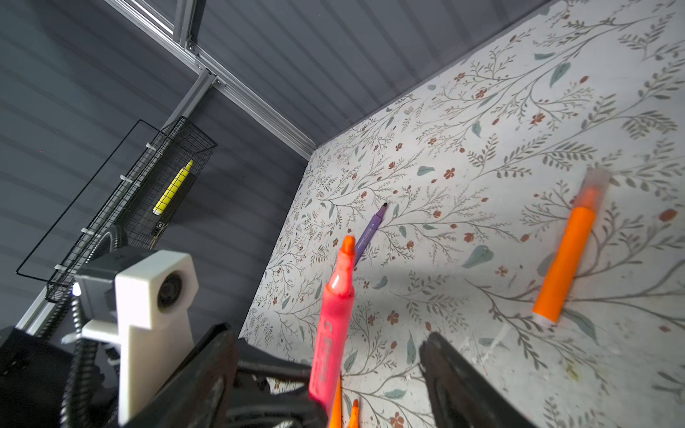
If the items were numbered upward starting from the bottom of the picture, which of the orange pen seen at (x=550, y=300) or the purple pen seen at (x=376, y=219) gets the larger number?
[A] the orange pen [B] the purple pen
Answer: B
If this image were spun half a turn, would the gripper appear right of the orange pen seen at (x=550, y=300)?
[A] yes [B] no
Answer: A
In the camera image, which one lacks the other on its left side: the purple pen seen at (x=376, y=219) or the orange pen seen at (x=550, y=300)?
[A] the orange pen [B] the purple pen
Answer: B
